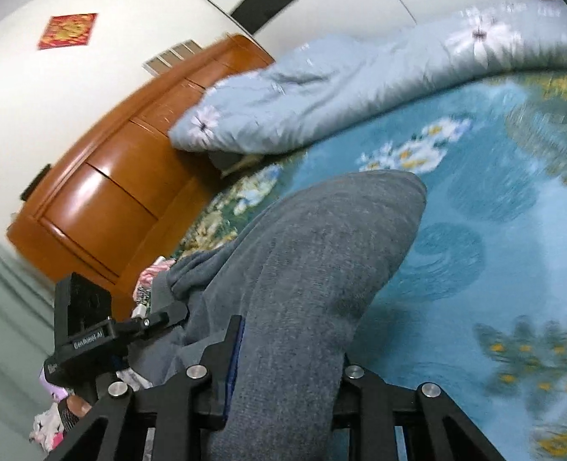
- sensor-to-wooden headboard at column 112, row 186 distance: 31 inches
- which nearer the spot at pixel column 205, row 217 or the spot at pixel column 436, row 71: The spot at pixel column 436, row 71
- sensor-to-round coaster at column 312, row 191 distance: Round coaster not visible
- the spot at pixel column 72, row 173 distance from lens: 27 inches
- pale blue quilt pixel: column 336, row 80
